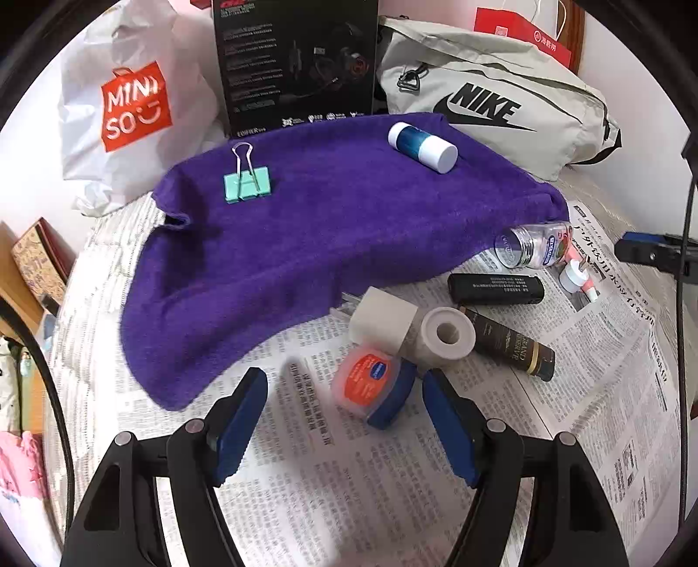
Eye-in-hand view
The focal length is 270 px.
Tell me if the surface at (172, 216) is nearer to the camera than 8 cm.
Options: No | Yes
No
